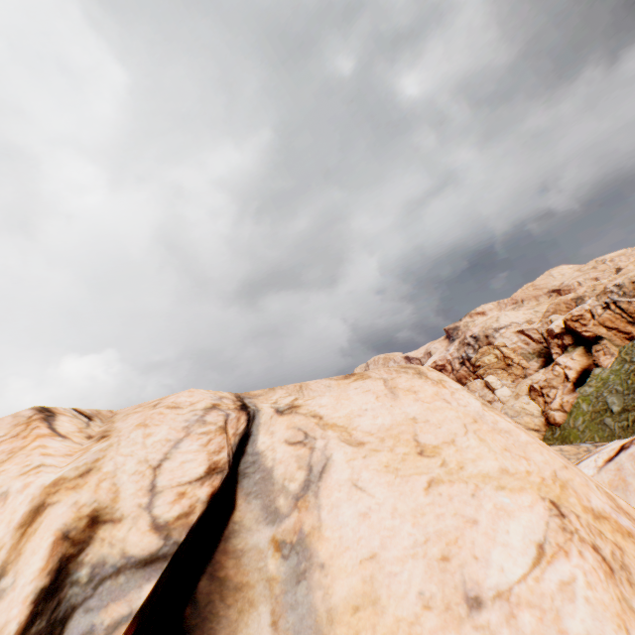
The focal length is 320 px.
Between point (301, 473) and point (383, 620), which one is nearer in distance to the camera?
point (383, 620)

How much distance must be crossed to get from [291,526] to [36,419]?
186 inches

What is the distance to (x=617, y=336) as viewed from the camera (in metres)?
34.8

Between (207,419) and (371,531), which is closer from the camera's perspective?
(371,531)

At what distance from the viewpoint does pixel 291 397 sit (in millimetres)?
8539

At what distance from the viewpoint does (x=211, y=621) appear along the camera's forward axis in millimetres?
4324

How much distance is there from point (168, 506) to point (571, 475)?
7795 mm

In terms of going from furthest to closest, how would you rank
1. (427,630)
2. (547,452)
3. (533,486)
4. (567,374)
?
1. (567,374)
2. (547,452)
3. (533,486)
4. (427,630)

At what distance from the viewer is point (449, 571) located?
4961 millimetres

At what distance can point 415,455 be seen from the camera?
271 inches

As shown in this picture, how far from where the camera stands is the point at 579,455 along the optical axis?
1091cm

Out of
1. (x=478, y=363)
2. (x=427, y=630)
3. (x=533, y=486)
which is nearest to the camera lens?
(x=427, y=630)

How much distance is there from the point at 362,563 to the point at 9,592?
4427 mm

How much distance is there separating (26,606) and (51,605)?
246mm

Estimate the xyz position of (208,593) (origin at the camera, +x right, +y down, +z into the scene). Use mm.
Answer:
(-1564, 3978, 4570)

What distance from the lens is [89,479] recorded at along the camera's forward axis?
4.40 meters

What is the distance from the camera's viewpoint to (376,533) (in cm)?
543

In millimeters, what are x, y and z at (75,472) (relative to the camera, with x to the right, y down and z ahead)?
(-3323, 2136, 4367)

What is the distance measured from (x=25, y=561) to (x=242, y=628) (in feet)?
9.27

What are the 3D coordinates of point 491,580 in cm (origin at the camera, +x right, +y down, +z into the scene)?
(268, 405, 488)

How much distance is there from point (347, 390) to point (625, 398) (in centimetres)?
3507

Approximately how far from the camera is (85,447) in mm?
5156

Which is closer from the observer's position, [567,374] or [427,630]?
[427,630]
